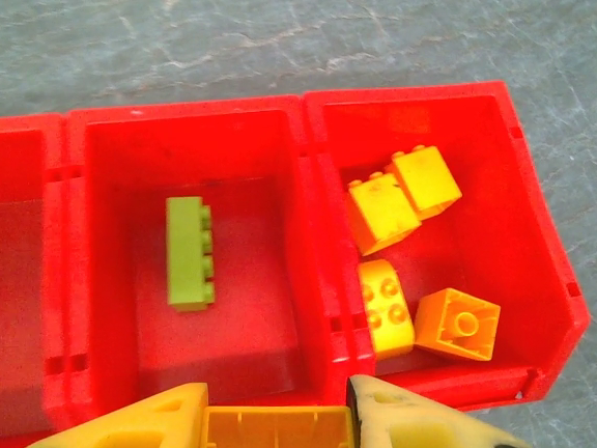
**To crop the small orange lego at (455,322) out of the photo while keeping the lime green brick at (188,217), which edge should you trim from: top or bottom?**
bottom

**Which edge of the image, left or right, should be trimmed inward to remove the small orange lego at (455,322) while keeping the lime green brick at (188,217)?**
right

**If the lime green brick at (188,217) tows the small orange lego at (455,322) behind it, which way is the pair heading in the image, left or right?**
left

